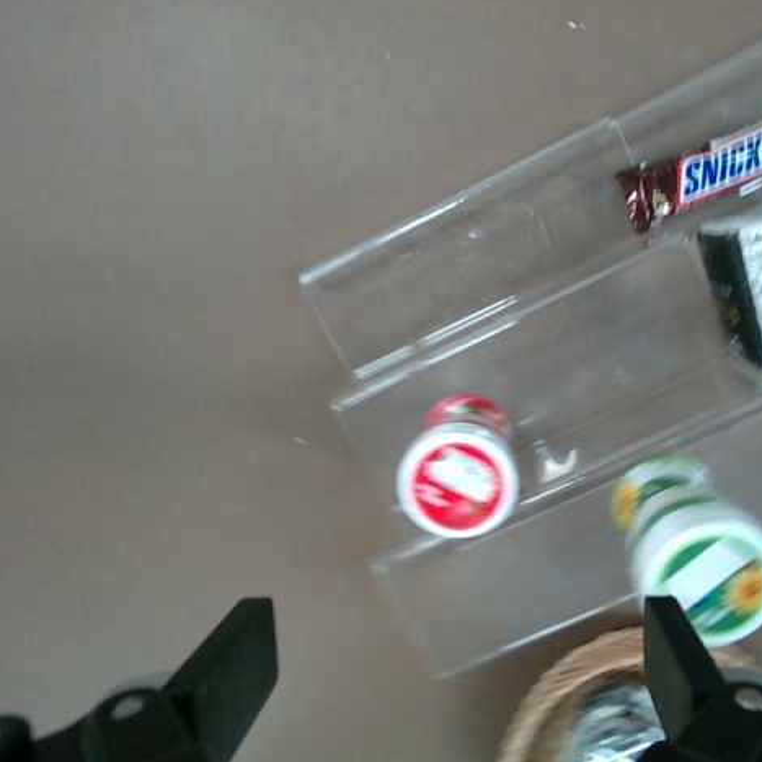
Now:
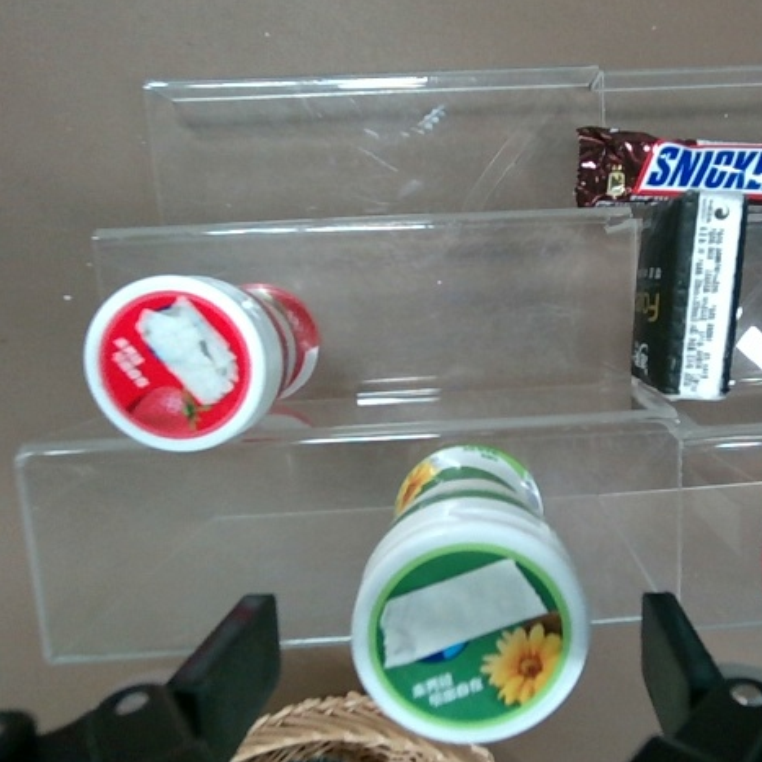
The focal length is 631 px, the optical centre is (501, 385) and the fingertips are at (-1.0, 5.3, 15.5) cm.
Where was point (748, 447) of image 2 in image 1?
out of view
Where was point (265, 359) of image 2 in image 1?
[508, 461]
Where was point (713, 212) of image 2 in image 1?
[753, 239]
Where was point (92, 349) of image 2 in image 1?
[406, 496]
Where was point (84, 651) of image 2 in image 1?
[454, 666]
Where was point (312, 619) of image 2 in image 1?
[587, 600]
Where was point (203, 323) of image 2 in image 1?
[463, 456]
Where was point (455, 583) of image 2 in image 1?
[694, 563]
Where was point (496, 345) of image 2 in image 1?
[626, 369]
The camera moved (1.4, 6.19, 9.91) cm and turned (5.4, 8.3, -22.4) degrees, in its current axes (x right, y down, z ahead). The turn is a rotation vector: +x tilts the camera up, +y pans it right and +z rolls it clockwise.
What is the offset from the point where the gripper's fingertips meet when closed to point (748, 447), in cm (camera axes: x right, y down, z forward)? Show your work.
Same point in image 1: out of view, so can't triangulate
Depth by eye ≈ 23.1 cm
Right of the camera = (x − centre x) × depth / focal length = (748 − 501) × 23.1 / 631 = 9.0 cm
Down from the camera = (y − centre y) × depth / focal length = (447 − 385) × 23.1 / 631 = 2.3 cm
From the fingertips = (right, down, depth) − fingertips = (9.0, 2.3, 23.1) − (-1.0, 5.3, 15.5) = (10.0, -3.0, 7.6) cm
Would closing now pinch that exact spot? no
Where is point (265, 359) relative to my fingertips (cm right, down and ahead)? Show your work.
Same point in image 1: (508, 461)
Lens distortion: small
Corrected for the turn = (508, 461) rotated by (-5.4, -8.3, 22.4) degrees = (376, 501)
Shift in y = 501 − 359 = 142 px
Pixels from centre = 501 − 385 = 116 px
Depth = (focal length × move down − pixels from centre × move ahead) / shift = (631 × 6.19 − 116 × 9.91) / 142 = (3905.89 − 1149.56) / 142 = 2756.33 / 142 = 19.4 cm
Right of the camera = (x − centre x) × depth / focal length = (265 − 501) × 19.4 / 631 = -7.3 cm
Down from the camera = (y − centre y) × depth / focal length = (359 − 385) × 19.4 / 631 = -0.8 cm
From the fingertips = (right, down, depth) − fingertips = (-7.3, -0.8, 19.4) − (-1.0, 5.3, 15.5) = (-6.3, -6.1, 3.9) cm
Would closing now pinch that exact spot? no
